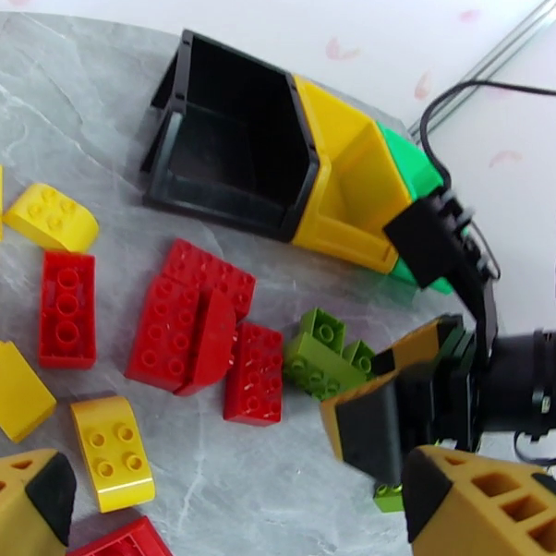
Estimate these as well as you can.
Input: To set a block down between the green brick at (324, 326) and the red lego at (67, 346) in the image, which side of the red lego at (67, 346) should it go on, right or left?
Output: right
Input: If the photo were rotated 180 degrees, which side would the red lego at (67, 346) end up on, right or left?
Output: right
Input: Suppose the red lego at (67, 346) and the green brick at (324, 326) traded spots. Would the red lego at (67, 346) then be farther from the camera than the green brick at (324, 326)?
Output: yes
